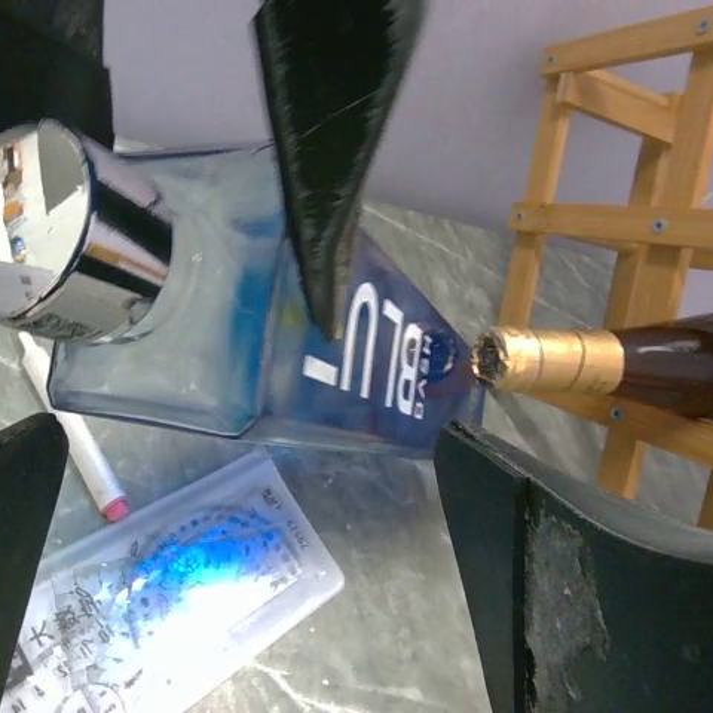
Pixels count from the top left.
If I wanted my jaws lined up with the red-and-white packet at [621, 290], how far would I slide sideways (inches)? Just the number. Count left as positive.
Red-and-white packet not found
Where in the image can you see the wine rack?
[672, 223]
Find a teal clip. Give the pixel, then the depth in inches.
Not visible
